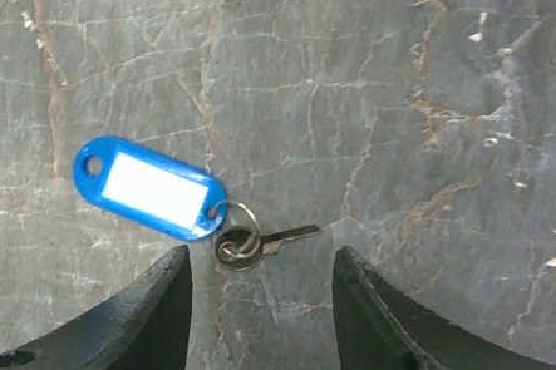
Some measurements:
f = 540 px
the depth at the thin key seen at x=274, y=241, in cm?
16.7 cm.
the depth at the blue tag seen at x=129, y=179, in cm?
16.3 cm.
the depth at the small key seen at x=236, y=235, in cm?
16.7 cm.
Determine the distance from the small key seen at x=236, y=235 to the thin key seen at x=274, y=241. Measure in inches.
0.5 in.
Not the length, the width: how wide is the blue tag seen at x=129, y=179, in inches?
0.9 in.
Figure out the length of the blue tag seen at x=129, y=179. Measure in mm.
49 mm.
